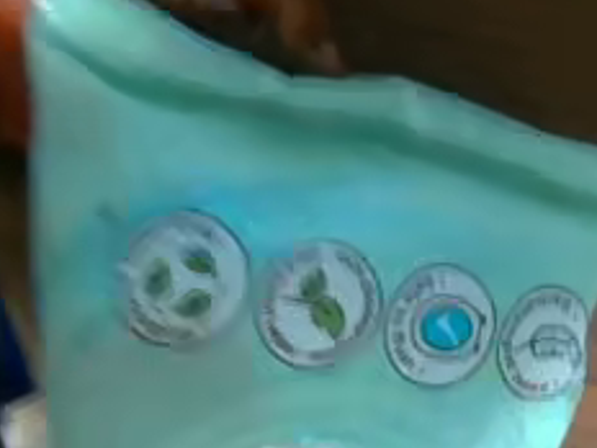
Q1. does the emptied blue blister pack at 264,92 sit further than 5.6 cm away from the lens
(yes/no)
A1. not in this picture

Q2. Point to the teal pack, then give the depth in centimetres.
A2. 322,377, 10.1 cm

